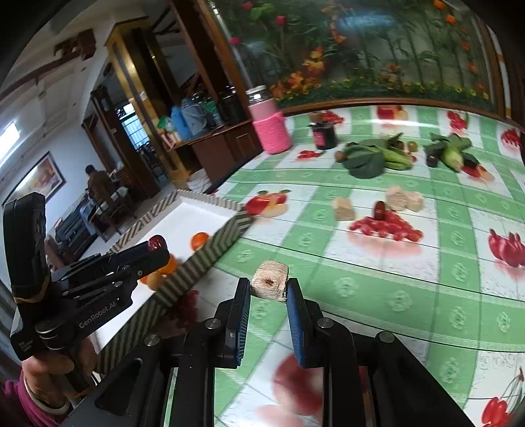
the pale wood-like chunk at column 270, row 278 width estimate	19 mm
